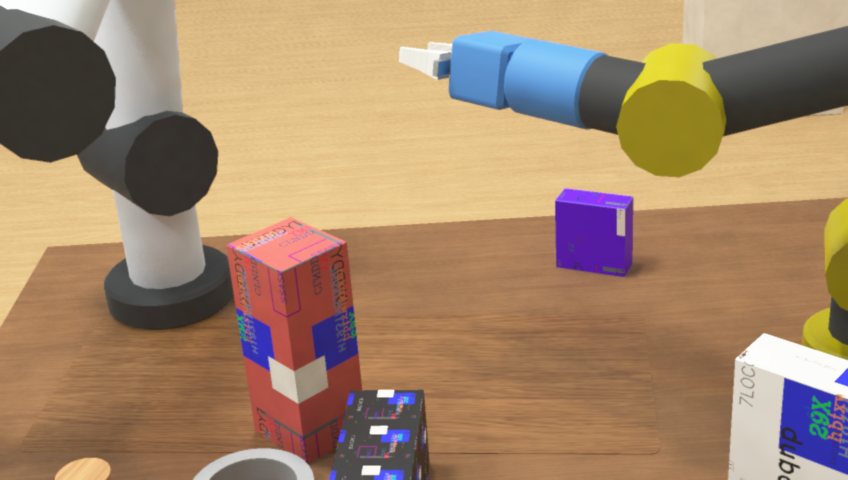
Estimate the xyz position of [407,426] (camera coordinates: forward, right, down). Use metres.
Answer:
(0.957, -0.013, 0.146)

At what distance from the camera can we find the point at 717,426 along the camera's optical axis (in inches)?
41.56

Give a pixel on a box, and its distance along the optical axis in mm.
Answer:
[594,232], 1291 mm

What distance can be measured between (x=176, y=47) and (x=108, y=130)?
0.106 m

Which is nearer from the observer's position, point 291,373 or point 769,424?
point 769,424

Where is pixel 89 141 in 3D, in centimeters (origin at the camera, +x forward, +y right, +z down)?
(93.7, -25.7, -7.6)

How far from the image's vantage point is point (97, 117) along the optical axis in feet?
3.068

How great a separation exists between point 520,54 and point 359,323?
369 millimetres

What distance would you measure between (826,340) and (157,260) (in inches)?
26.00

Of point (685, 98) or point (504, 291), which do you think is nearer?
point (685, 98)

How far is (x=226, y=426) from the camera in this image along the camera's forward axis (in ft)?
3.616

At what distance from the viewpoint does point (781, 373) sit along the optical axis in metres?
0.812

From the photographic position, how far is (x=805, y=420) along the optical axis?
81.3 centimetres

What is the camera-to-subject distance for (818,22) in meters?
3.331

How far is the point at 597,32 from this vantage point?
4270mm

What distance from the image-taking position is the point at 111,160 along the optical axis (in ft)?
3.910

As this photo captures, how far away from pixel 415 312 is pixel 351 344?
233 millimetres

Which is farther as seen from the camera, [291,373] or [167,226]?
[167,226]
